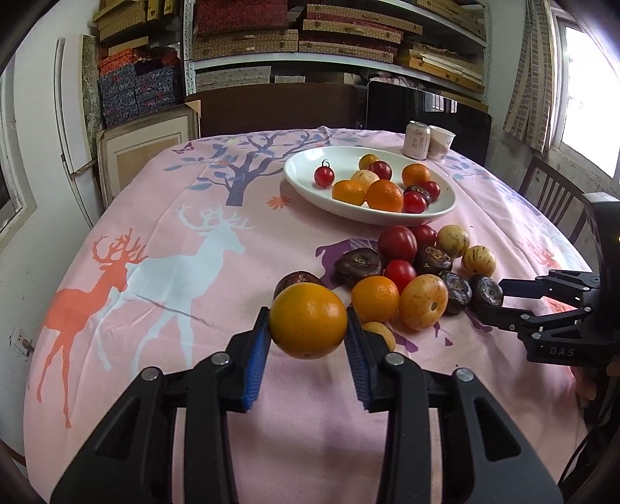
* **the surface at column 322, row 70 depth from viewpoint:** 103.8 cm
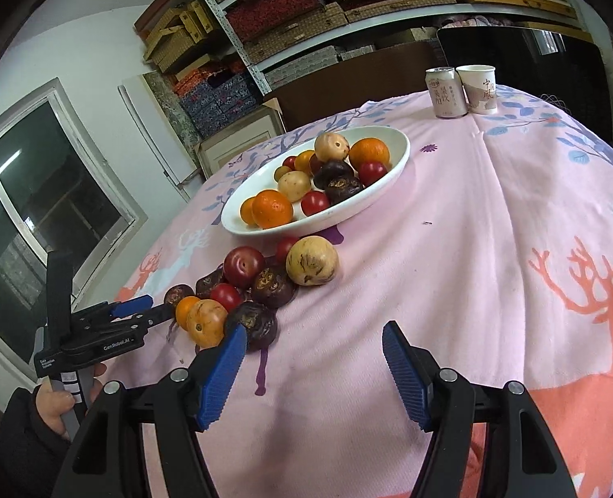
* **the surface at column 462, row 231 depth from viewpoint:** 17.1 cm
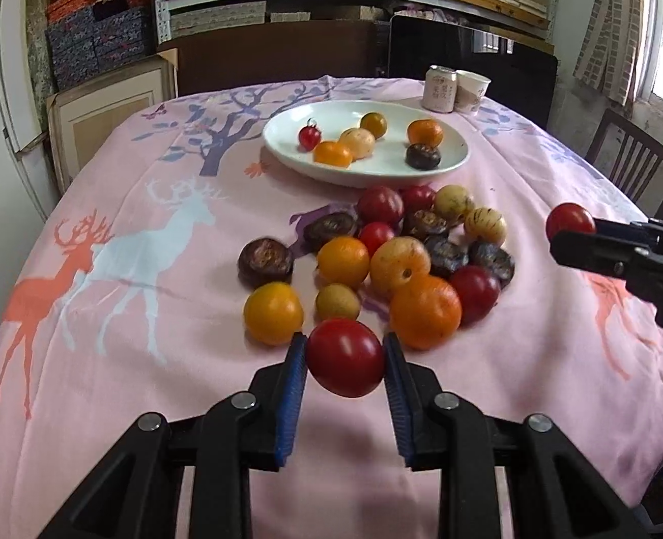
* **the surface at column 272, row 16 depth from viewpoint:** 95.1 cm
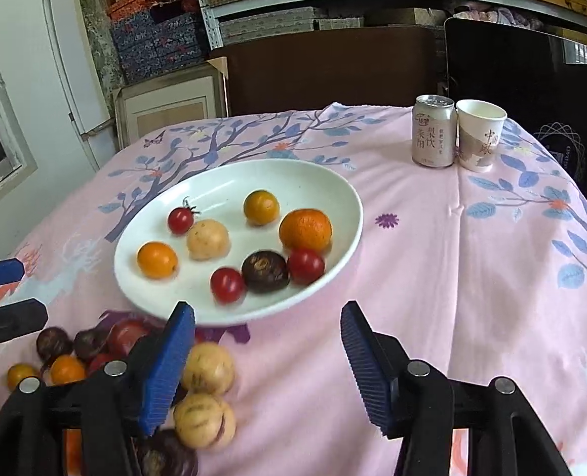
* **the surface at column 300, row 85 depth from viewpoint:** 110.6 cm
